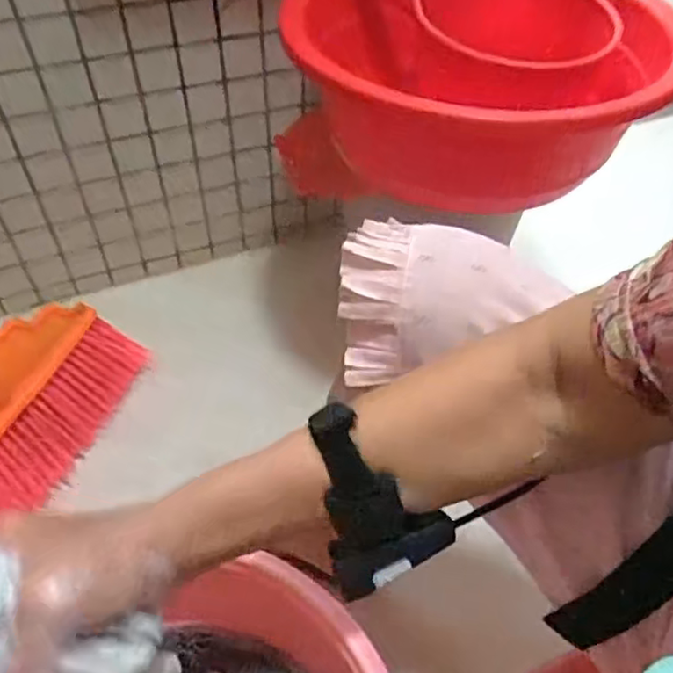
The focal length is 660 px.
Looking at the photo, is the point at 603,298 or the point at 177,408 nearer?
the point at 603,298

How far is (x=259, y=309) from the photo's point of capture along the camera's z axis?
991 millimetres

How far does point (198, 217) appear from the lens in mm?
976

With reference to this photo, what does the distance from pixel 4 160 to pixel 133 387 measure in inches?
12.11

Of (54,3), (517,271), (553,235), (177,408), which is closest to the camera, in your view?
(517,271)

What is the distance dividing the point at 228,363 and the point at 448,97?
450 millimetres

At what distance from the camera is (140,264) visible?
99.6cm

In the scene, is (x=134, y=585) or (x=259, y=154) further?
(x=259, y=154)

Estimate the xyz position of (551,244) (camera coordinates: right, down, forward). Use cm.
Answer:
(49.6, -20.7, 152.1)

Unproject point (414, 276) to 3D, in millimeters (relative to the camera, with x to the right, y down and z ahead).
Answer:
(44, -33, 374)

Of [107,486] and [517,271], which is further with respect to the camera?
[107,486]

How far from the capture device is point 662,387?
263 millimetres

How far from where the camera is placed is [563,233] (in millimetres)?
1497

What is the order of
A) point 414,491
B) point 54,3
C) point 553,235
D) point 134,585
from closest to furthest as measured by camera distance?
point 134,585 < point 414,491 < point 54,3 < point 553,235

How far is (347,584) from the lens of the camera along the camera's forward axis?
0.351m

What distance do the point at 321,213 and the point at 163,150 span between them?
0.253 m

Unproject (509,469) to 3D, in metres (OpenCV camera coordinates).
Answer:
(0.086, 0.066, 0.318)

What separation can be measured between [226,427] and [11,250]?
1.196ft

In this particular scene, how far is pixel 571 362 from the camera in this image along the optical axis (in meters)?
0.302

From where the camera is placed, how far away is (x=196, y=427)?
0.889 meters

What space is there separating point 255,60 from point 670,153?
93.3cm

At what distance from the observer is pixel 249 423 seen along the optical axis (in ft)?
2.987

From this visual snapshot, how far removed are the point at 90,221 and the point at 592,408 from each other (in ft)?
2.559
